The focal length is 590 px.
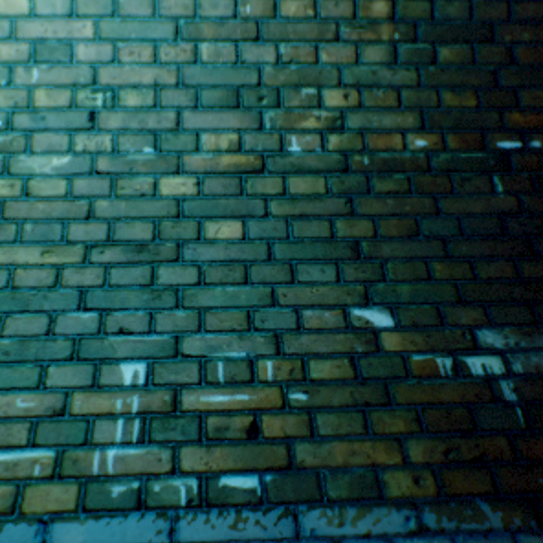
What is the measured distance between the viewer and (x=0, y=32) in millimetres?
2262

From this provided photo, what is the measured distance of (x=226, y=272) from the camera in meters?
1.98

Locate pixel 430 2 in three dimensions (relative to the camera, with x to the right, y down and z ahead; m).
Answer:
(0.62, -1.05, 2.45)

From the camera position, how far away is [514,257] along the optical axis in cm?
211

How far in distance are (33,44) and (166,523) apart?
1.83 m

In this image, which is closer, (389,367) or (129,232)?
(389,367)

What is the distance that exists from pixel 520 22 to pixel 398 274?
1.23 m

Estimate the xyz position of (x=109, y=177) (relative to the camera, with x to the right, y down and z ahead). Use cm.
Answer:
(-59, -33, 214)

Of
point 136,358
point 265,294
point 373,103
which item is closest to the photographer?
point 136,358

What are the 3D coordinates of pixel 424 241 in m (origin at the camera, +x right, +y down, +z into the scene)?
(0.54, -0.10, 2.12)

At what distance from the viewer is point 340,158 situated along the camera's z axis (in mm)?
2253

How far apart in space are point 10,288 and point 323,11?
62.6 inches

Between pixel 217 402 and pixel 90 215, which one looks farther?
pixel 90 215

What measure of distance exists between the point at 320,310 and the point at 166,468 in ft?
2.33

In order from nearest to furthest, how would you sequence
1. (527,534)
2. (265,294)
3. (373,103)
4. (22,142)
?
(527,534) → (265,294) → (22,142) → (373,103)

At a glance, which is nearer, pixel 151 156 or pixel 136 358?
pixel 136 358

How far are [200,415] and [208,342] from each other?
0.25 m

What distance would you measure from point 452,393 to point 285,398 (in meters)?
0.50

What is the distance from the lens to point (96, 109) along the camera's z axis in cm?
223

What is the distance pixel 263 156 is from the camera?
223cm

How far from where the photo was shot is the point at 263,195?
216cm

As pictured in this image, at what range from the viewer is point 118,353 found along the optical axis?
1759mm

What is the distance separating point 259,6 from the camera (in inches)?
93.5
